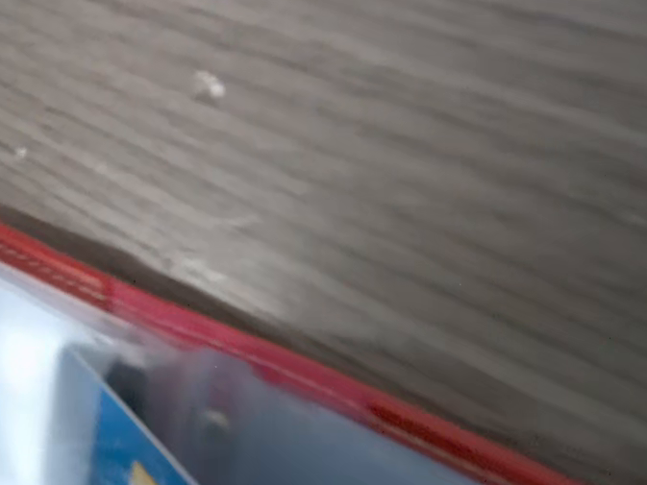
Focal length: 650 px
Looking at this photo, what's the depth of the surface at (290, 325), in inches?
about 3.8 inches

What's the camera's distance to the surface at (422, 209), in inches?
about 3.4 inches

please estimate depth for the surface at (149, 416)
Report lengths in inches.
about 4.2 inches

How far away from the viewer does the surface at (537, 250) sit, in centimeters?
about 8.5 centimeters

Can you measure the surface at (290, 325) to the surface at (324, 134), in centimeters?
about 2.6 centimeters

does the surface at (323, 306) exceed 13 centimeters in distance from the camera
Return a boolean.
false

